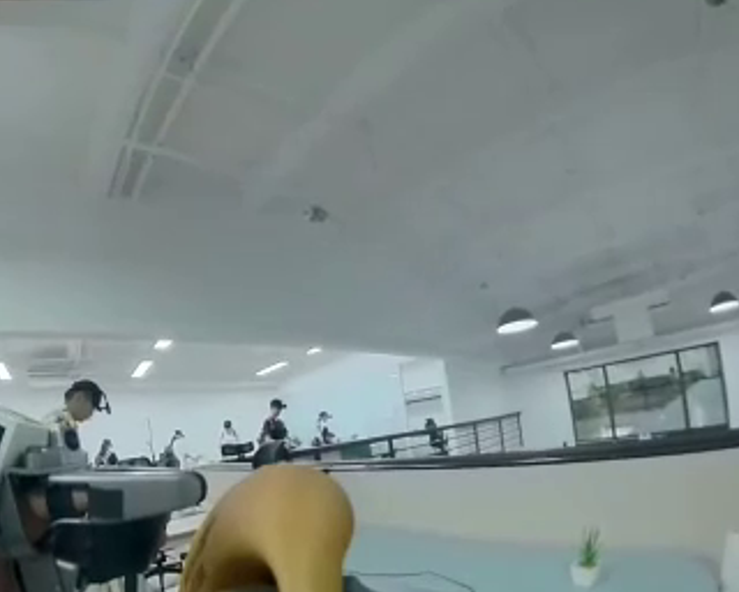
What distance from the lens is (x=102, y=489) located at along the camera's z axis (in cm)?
16.0

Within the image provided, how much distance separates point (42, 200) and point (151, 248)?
1.04 m

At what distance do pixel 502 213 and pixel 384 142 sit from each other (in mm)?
1779

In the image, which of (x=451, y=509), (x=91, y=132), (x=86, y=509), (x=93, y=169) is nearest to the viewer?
(x=86, y=509)

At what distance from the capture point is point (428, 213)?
13.250 ft

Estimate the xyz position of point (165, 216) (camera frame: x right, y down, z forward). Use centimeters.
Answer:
(-183.1, -82.1, 296.6)

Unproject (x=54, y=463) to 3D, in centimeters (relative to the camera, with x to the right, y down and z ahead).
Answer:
(-23.1, 10.7, 17.1)

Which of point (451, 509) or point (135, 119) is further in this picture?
point (135, 119)

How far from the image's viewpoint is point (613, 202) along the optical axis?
408.3cm

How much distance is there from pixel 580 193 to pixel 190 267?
4323mm

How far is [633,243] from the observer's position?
15.792 ft

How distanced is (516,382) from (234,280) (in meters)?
5.71

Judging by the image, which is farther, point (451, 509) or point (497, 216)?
point (497, 216)

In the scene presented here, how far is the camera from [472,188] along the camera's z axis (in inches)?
149.77

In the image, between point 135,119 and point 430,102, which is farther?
point 430,102

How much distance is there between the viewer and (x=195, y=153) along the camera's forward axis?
2792 mm

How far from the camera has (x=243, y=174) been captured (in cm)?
309.7

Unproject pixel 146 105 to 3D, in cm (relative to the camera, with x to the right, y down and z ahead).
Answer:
(-141.7, -137.5, 206.3)

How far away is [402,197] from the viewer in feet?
12.45

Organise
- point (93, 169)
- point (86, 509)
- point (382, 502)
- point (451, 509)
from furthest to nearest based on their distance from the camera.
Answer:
1. point (93, 169)
2. point (382, 502)
3. point (451, 509)
4. point (86, 509)

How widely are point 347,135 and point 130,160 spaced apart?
69.35 inches

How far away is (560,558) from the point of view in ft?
2.19

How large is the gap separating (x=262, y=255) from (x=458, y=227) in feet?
7.56
